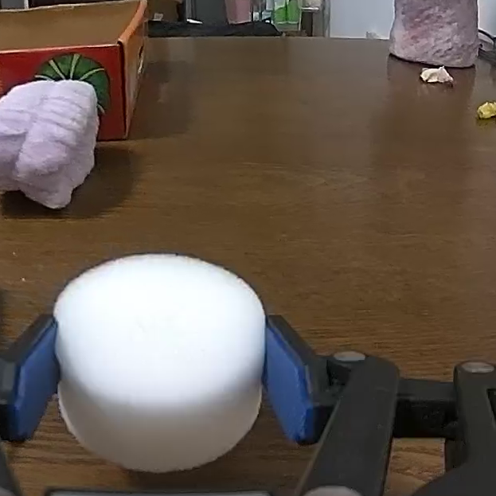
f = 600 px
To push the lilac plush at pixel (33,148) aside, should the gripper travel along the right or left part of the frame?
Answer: left
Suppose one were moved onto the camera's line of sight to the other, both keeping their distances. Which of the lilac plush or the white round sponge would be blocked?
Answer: the lilac plush
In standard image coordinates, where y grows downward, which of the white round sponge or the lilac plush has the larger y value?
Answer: the white round sponge
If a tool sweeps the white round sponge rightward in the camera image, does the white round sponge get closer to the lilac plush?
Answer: no
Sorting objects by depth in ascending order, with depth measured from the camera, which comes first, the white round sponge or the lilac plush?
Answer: the white round sponge
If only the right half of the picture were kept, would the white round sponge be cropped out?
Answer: yes
